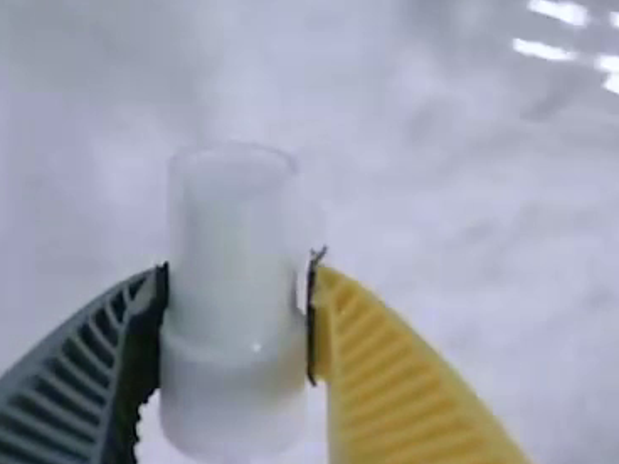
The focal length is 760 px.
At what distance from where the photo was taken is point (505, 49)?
0.163m

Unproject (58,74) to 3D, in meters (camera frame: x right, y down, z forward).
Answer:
(-0.054, -0.034, 0.158)

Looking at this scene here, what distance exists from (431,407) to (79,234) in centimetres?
10.2

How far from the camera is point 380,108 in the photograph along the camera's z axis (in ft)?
0.546

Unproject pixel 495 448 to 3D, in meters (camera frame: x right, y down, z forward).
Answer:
(0.021, 0.025, 0.093)

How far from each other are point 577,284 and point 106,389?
0.420 ft

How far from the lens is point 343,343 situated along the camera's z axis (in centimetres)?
11.4

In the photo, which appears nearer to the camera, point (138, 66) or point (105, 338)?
point (105, 338)

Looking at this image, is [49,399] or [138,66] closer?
[49,399]

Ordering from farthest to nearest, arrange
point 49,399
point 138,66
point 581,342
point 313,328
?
1. point 581,342
2. point 138,66
3. point 313,328
4. point 49,399

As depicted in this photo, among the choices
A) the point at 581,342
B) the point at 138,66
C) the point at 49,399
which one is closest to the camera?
the point at 49,399

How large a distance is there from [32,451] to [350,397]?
41mm

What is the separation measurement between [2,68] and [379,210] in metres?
0.090

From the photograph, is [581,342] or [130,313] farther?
[581,342]

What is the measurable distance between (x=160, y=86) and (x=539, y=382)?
0.395 feet

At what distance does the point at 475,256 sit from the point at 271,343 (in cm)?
8.0

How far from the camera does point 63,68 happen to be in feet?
0.515

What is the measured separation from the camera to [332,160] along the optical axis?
0.171m

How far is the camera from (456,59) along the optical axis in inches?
6.43

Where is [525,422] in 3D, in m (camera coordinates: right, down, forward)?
(0.056, 0.050, 0.209)

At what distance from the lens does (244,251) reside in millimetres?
115

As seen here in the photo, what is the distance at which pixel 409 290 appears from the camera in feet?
0.624

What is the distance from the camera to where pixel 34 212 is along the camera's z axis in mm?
170
